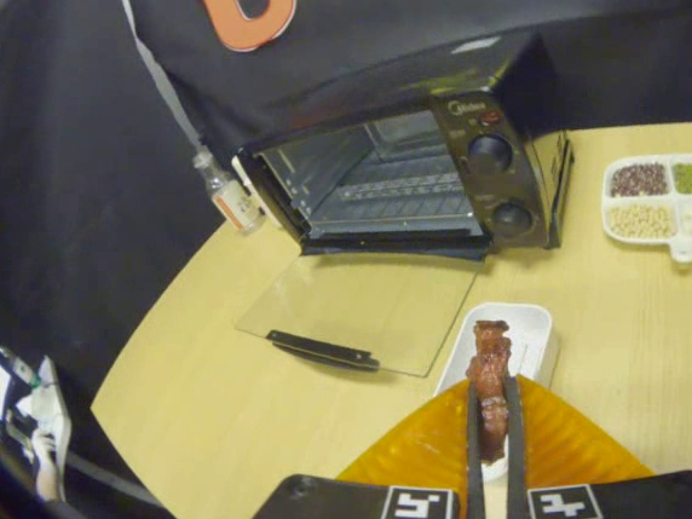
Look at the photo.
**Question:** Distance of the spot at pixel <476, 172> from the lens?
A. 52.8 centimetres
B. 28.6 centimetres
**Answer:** B.

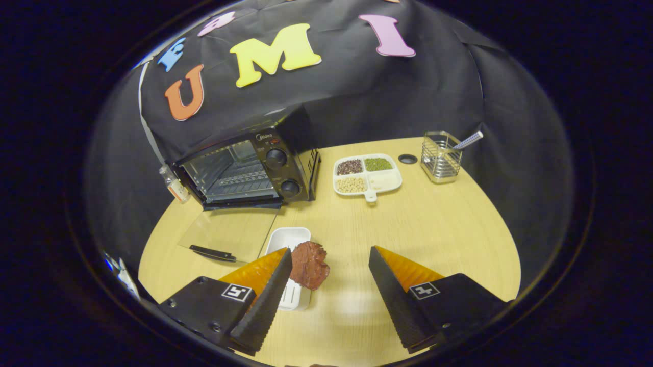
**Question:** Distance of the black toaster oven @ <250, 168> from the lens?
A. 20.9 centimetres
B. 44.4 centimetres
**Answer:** B.

